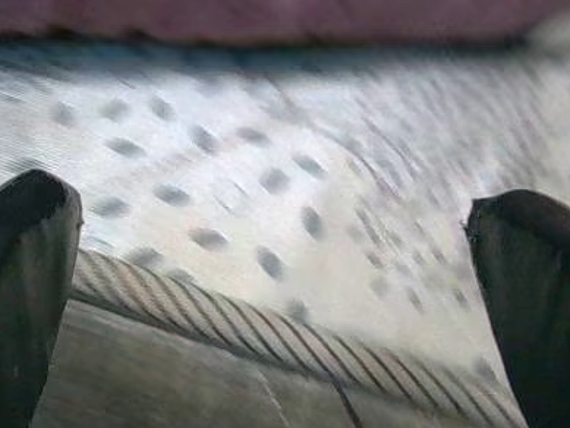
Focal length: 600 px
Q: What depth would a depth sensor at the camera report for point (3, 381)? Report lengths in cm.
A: 6.7 cm
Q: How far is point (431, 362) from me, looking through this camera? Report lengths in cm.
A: 14.9 cm
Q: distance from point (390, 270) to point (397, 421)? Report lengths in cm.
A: 3.7 cm
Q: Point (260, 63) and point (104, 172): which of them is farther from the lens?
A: point (260, 63)
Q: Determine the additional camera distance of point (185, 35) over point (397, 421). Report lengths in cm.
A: 2.6 cm
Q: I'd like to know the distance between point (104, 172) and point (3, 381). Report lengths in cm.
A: 9.6 cm
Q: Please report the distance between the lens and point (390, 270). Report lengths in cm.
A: 16.0 cm
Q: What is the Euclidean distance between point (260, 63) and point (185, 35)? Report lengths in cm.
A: 2.7 cm
